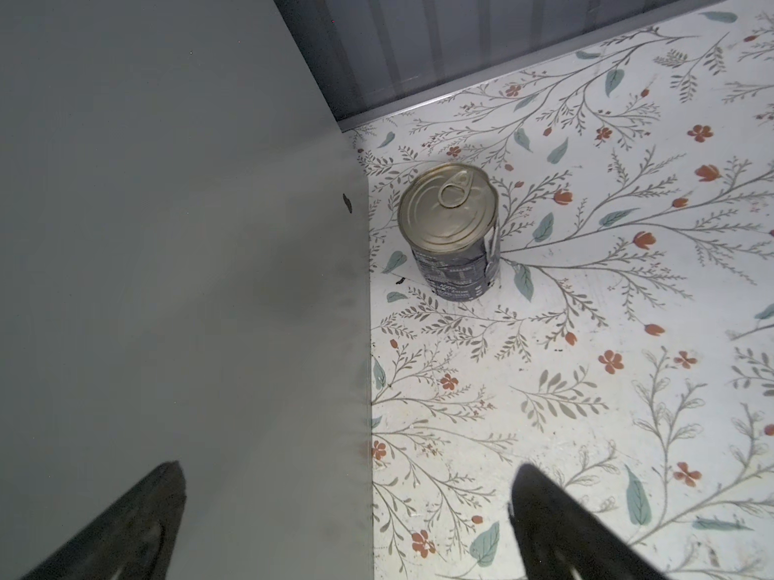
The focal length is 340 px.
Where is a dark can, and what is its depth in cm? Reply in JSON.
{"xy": [451, 228], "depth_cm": 24.9}
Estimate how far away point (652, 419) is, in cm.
24.8
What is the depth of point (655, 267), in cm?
27.9
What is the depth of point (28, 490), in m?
0.087
